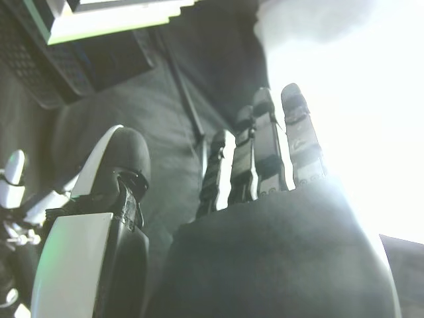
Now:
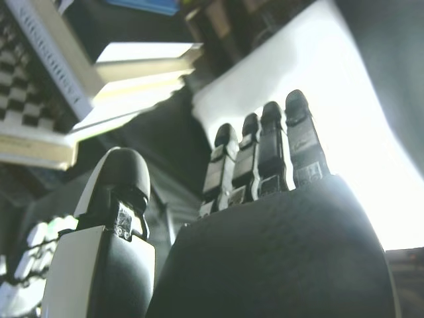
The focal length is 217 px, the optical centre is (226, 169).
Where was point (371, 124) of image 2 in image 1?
out of view
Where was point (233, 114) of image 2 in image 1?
[310, 37]
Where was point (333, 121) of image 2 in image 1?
out of view
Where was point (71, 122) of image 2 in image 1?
out of view
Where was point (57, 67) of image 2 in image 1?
out of view
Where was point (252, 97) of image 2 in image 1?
[347, 16]
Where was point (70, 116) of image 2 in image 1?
out of view
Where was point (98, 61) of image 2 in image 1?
out of view
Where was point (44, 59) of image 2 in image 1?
out of view
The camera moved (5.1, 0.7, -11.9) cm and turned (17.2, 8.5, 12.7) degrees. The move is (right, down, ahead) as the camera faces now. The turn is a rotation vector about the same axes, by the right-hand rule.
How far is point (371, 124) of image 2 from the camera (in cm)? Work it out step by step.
Match in image 1: out of view, so can't triangulate
Estimated depth ≈ 71.6 cm
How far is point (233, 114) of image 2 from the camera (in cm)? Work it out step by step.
Match in image 1: (310, 37)
Lens distortion: small
Without the rotation = (310, 37) rotated by (-17.2, -8.5, -12.7) degrees = (248, 108)
Shift in x = 248 - 233 = 15 px
Pixels from centre = 248 - 226 = 22 px
Depth = (focal length · move right - pixels from centre · move ahead) / shift = (217 · 5.1 - 22 · (-11.9)) / 15 = (1106.7 - (-261.8)) / 15 = 1368.5 / 15 = 91.2 cm
